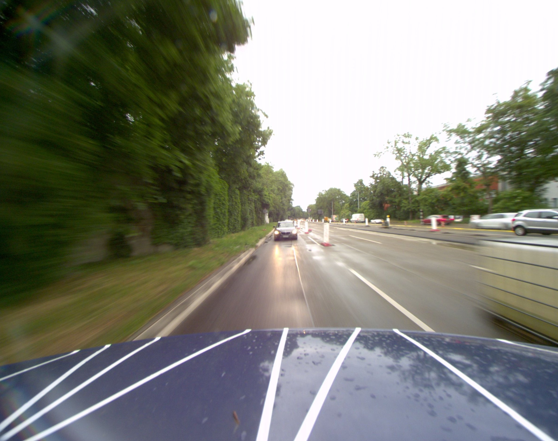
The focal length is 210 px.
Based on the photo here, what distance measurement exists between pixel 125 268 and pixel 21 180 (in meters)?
5.80

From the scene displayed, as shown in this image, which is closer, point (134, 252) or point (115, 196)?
point (115, 196)

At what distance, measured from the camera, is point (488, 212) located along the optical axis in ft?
90.8

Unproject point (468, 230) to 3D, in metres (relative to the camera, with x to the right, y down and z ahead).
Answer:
(17.64, 0.98, 19.21)

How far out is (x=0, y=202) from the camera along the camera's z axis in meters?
2.59

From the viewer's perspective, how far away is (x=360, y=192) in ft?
230

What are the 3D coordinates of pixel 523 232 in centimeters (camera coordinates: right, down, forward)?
(1504, 72, 1255)

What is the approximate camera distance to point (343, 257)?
8.90 m

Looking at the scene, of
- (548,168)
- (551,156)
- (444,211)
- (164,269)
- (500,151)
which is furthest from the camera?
(444,211)

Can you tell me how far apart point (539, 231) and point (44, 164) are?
2005 cm

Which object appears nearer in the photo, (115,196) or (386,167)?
(115,196)

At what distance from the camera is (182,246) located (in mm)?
9845

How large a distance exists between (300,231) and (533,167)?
77.3ft

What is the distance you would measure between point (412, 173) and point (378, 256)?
37.5 metres

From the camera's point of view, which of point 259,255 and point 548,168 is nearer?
point 259,255

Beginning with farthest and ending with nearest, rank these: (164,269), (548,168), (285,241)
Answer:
(548,168)
(285,241)
(164,269)

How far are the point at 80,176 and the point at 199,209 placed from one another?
20.0ft

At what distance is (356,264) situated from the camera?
25.4ft

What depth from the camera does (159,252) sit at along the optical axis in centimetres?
941

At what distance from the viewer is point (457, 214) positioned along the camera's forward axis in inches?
1291

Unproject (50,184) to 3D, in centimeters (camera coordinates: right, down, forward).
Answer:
(-273, -43, 265)

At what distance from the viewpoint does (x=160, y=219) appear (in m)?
9.35

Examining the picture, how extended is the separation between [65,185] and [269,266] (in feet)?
18.8
